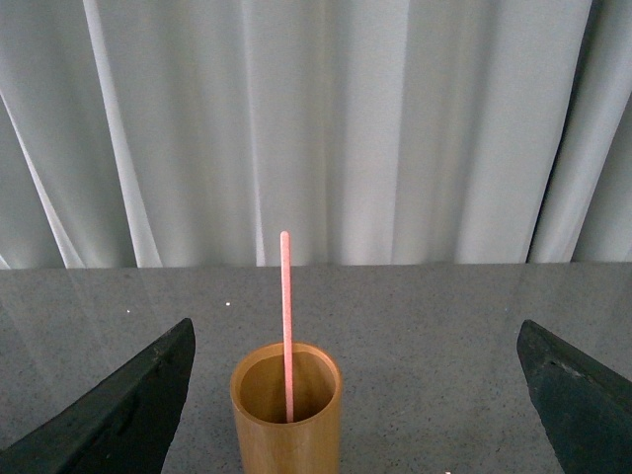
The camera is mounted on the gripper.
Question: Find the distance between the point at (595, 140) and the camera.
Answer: 54.3 centimeters

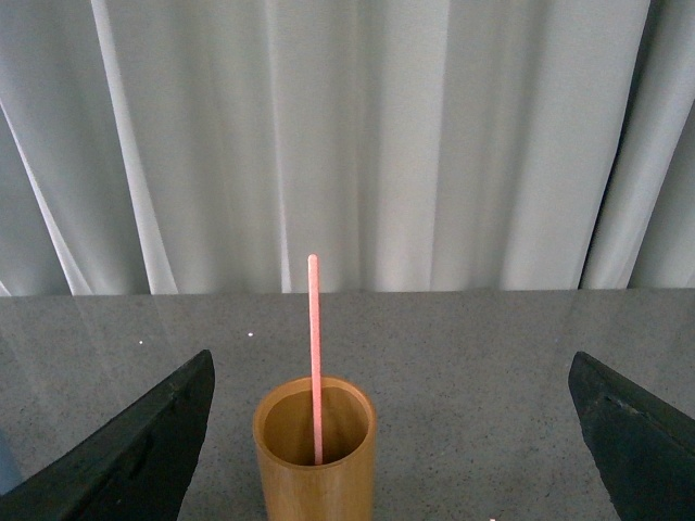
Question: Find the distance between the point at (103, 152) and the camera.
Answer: 57.6 centimeters

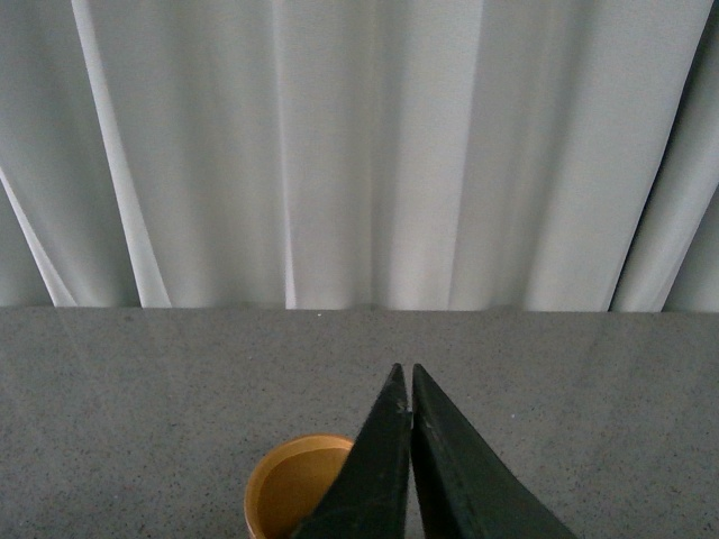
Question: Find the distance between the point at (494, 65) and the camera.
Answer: 45.4 centimeters

